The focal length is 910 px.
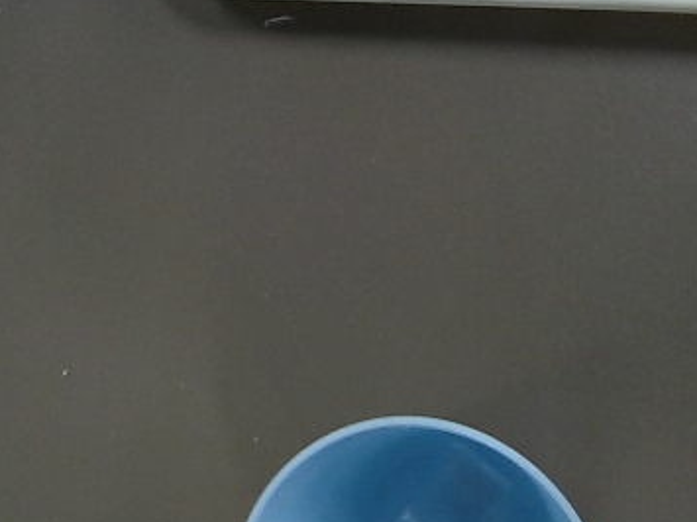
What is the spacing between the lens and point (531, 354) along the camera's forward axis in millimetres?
268

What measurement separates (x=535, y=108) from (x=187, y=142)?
4.37 inches

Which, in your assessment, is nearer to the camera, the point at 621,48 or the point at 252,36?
the point at 621,48

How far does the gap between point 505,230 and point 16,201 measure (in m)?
0.164

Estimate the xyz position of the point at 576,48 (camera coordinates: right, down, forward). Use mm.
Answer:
(68, -64, 272)

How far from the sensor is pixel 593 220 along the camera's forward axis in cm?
26.8

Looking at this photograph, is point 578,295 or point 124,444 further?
point 124,444

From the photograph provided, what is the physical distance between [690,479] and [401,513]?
0.079 m

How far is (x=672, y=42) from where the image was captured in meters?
0.267

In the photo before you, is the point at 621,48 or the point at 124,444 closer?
the point at 621,48

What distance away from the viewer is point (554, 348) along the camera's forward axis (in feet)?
0.876

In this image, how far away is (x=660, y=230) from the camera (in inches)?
10.39

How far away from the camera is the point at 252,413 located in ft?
0.929

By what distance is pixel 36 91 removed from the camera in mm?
306

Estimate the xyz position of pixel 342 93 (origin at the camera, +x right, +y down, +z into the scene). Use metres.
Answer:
(-0.002, -0.053, 0.285)

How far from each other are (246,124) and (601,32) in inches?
4.44

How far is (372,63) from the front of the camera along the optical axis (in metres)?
0.284

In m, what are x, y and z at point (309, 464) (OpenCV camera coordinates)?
(-0.009, 0.045, 0.205)

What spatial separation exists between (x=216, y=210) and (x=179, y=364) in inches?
1.97

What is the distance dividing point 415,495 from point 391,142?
0.104 metres

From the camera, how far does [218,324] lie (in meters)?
0.287
